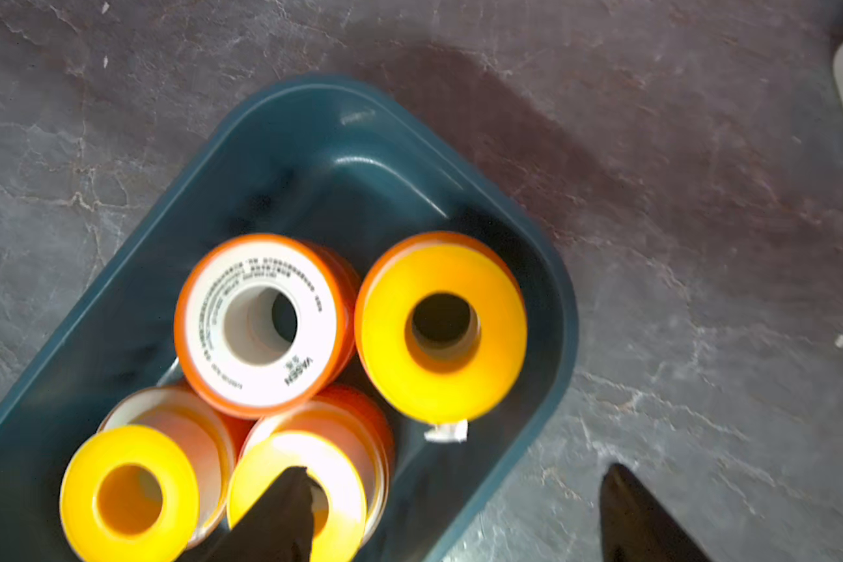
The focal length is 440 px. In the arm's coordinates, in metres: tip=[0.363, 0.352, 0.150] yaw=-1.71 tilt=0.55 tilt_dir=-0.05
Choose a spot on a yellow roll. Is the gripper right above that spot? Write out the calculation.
Yellow roll: pixel (446, 383)
Going straight down, the gripper lands at: (461, 415)
Offset right in the picture ≈ -0.005 m
Offset up in the picture ≈ 0.009 m
Picture right, in the arm's axes = (cos(yaw), sin(yaw)) = (cos(-1.71), sin(-1.71)) = (-0.139, -0.990)
Picture up, in the arm's axes = (-sin(yaw), cos(yaw)) = (0.990, -0.139)
Move = offset right × picture right + offset up × picture up = -0.005 × (-0.139, -0.990) + 0.009 × (0.990, -0.139) = (0.010, 0.004) m
Goal = tip + move = (0.363, 0.352) + (0.010, 0.004) = (0.373, 0.356) m
Distance to move = √(0.010² + 0.004²) = 0.011 m
Lined up (within 0.02 m)? 0.011 < 0.02, so yes
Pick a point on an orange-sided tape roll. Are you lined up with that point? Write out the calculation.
Orange-sided tape roll: pixel (256, 372)
Going straight down, the gripper lands at: (461, 415)
Offset right in the picture ≈ -0.085 m
Offset up in the picture ≈ 0.007 m
Picture right, in the arm's axes = (cos(yaw), sin(yaw)) = (cos(-1.71), sin(-1.71)) = (-0.139, -0.990)
Picture up, in the arm's axes = (-sin(yaw), cos(yaw)) = (0.990, -0.139)
Move = offset right × picture right + offset up × picture up = -0.085 × (-0.139, -0.990) + 0.007 × (0.990, -0.139) = (0.019, 0.083) m
Goal = tip + move = (0.363, 0.352) + (0.019, 0.083) = (0.382, 0.435) m
Distance to move = √(0.019² + 0.083²) = 0.085 m
Lined up (within 0.02 m)? 0.085 ≥ 0.02, so no
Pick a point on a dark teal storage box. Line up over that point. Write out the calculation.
Dark teal storage box: pixel (321, 166)
Going straight down, the gripper lands at: (461, 415)
Offset right in the picture ≈ -0.077 m
Offset up in the picture ≈ 0.099 m
Picture right, in the arm's axes = (cos(yaw), sin(yaw)) = (cos(-1.71), sin(-1.71)) = (-0.139, -0.990)
Picture up, in the arm's axes = (-sin(yaw), cos(yaw)) = (0.990, -0.139)
Move = offset right × picture right + offset up × picture up = -0.077 × (-0.139, -0.990) + 0.099 × (0.990, -0.139) = (0.109, 0.062) m
Goal = tip + move = (0.363, 0.352) + (0.109, 0.062) = (0.472, 0.414) m
Distance to move = √(0.109² + 0.062²) = 0.125 m
Lined up before moving (within 0.02 m)? 0.125 ≥ 0.02, so no
